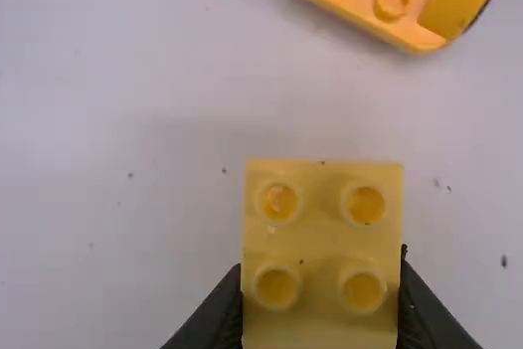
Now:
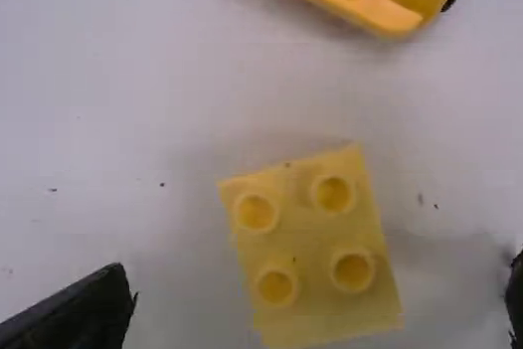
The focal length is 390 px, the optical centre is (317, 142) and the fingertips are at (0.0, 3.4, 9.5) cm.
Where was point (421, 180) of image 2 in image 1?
[437, 168]
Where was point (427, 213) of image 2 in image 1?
[441, 195]
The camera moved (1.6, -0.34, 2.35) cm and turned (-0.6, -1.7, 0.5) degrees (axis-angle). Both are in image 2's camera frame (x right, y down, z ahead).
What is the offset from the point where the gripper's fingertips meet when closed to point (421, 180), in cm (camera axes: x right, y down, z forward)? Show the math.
Same point in image 1: (437, 168)
Lens distortion: small
With the camera's turn undone = (437, 168) rotated by (0.6, 1.7, -0.5) degrees = (450, 163)
Parallax in x = 450 - 421 = 29 px
Pixels from centre = 450 - 317 = 133 px
Depth = (focal length * move right - pixels from centre * move ahead) / parallax = (390 * 1.6 - 133 * 2.35) / 29 = (624 - 312.55) / 29 = 311.45 / 29 = 10.7 cm
Right of the camera = (x - centre x) * depth / focal length = (421 - 317) * 10.7 / 390 = 2.9 cm
Down from the camera = (y - centre y) * depth / focal length = (180 - 142) * 10.7 / 390 = 1.0 cm
From the fingertips = (right, down, depth) - fingertips = (2.9, 1.0, 10.7) - (0.0, 3.4, 9.5) = (2.9, -2.4, 1.2) cm
Would the fingertips close on that exact spot? no
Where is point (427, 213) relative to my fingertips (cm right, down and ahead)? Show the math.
Same point in image 1: (441, 195)
Lens distortion: small
With the camera's turn undone = (441, 195) rotated by (0.6, 1.7, -0.5) degrees = (454, 190)
Parallax in x = 454 - 427 = 27 px
Pixels from centre = 454 - 317 = 137 px
Depth = (focal length * move right - pixels from centre * move ahead) / parallax = (390 * 1.6 - 137 * 2.35) / 27 = (624 - 321.95) / 27 = 302.05 / 27 = 11.2 cm
Right of the camera = (x - centre x) * depth / focal length = (427 - 317) * 11.2 / 390 = 3.2 cm
Down from the camera = (y - centre y) * depth / focal length = (213 - 142) * 11.2 / 390 = 2.0 cm
From the fingertips = (right, down, depth) - fingertips = (3.2, 2.0, 11.2) - (0.0, 3.4, 9.5) = (3.2, -1.4, 1.7) cm
Would the fingertips close on that exact spot? no
